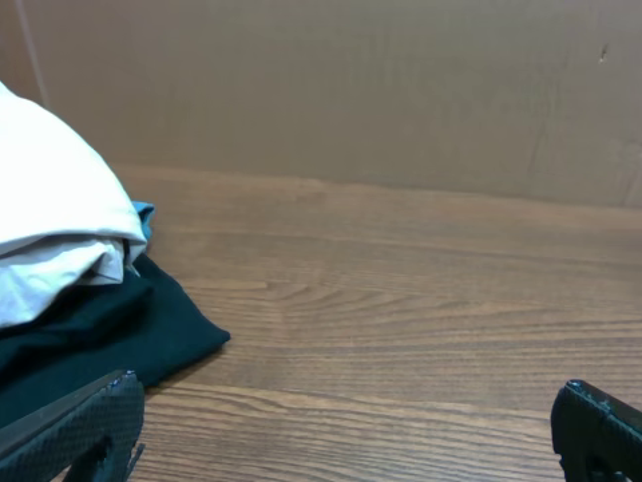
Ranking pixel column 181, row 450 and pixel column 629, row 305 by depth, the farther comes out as pixel column 629, row 305.
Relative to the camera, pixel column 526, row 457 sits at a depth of 26 cm.
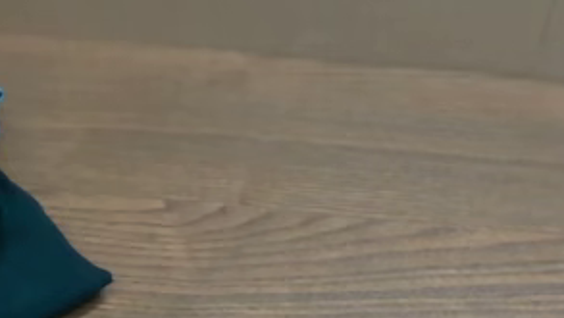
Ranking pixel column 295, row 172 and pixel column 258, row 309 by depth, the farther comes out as pixel column 295, row 172.
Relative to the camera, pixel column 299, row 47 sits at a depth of 61 cm.
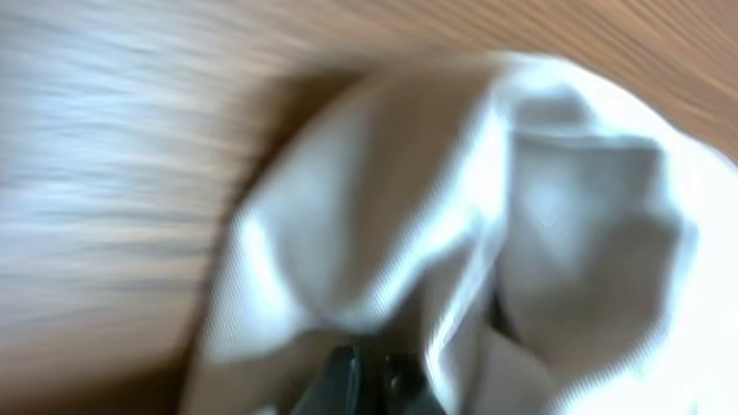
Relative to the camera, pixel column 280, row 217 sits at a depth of 10 cm.
